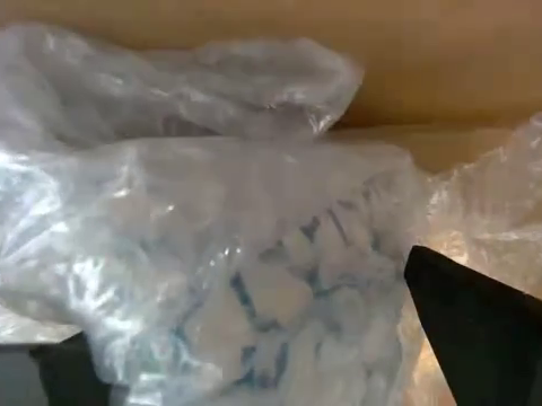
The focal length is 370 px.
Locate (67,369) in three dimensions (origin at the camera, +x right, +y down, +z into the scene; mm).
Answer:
(-20, 17, 38)

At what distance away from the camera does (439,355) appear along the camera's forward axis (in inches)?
3.38

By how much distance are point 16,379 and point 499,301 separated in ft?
0.250

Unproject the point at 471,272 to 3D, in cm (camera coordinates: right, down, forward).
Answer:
(4.8, 1.7, 8.4)

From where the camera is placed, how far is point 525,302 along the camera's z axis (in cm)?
6.8

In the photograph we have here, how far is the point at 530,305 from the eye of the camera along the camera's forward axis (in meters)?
0.067

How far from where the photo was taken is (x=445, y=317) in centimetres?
8.3

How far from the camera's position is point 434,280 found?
0.291 feet

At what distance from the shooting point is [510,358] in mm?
62

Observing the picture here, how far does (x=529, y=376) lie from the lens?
0.190 ft

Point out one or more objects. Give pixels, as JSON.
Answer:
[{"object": "bubble-wrapped mug", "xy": [238, 281]}]

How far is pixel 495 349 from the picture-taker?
6.6cm
